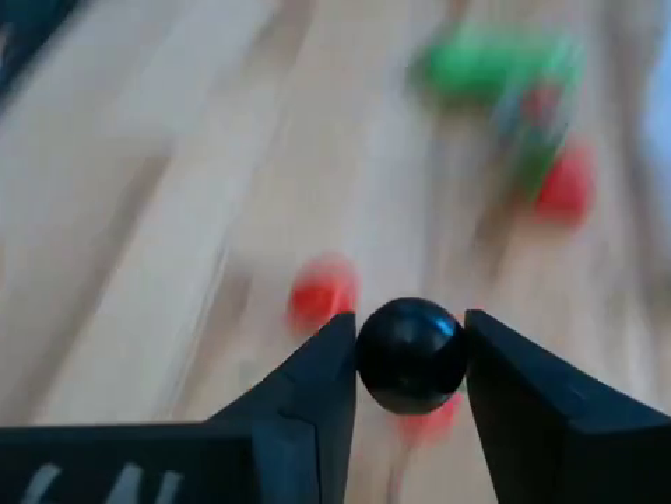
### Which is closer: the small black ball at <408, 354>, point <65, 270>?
The small black ball at <408, 354>

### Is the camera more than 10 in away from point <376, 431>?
No

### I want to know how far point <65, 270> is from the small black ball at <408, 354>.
15.8 cm

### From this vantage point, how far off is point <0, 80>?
24.0 cm

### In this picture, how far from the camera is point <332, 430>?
7.0 cm

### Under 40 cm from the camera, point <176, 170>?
Yes

